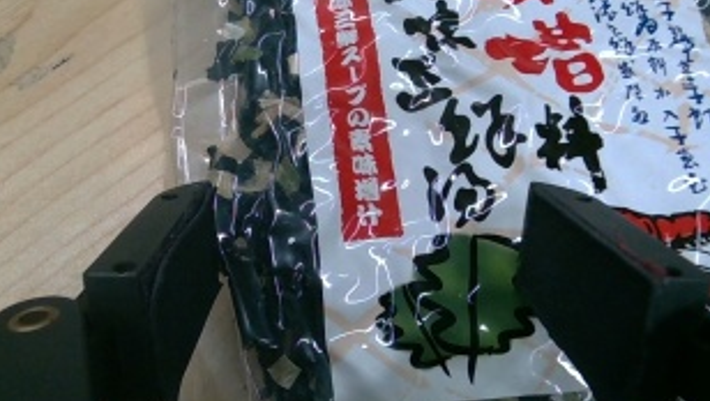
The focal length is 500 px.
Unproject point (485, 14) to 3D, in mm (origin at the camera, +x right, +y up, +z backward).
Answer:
(32, 46, -125)

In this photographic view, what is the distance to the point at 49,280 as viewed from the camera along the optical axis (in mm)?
117

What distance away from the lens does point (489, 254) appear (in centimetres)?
10.8

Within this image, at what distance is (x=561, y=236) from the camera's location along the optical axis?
0.08 metres

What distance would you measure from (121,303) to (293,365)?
46 mm

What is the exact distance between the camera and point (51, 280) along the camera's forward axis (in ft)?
0.38

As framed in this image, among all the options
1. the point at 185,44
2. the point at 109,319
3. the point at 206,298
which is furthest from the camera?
the point at 185,44

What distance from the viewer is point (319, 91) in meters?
0.12

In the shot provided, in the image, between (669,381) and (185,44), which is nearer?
(669,381)

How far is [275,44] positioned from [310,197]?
0.04 meters

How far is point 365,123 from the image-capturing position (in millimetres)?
114

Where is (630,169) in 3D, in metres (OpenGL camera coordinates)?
(0.061, 0.007, -0.115)

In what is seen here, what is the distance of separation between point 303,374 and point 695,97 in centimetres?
10.8

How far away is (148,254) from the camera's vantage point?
0.07m

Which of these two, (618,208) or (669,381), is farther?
(618,208)

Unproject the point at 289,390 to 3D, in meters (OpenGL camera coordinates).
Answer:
(-0.014, -0.039, -0.101)

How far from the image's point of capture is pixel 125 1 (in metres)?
0.14

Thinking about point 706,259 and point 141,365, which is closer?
point 141,365

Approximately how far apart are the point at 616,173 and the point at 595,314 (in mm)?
49

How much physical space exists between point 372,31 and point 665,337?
0.09 metres

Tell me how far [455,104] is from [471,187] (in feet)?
0.07

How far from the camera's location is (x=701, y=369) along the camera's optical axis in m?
0.07

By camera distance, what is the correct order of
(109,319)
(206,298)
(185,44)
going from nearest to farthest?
(109,319), (206,298), (185,44)
